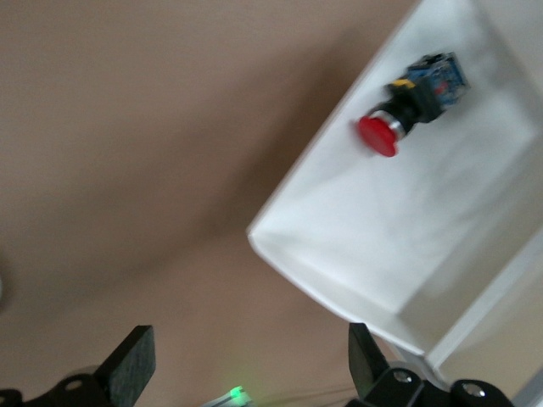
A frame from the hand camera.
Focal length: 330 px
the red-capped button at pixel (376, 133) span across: 3.6 centimetres.
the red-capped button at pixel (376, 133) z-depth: 24.0 centimetres.
